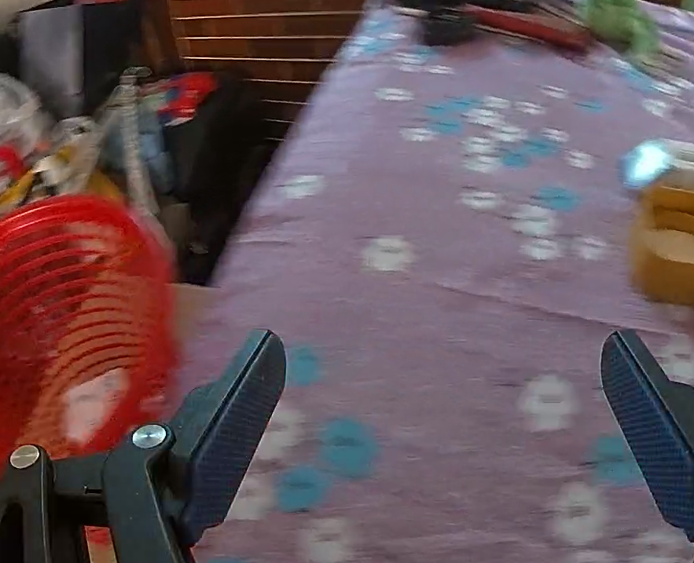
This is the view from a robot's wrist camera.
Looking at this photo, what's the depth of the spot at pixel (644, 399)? 0.081m
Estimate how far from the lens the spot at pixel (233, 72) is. 1.036m
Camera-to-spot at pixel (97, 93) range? 0.952m
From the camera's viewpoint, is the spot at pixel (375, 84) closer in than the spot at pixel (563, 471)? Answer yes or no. No
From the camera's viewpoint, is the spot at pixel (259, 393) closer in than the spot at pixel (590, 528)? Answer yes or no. Yes
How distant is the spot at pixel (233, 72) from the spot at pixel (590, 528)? 1.116m
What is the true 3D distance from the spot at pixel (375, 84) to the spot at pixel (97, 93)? 0.860m
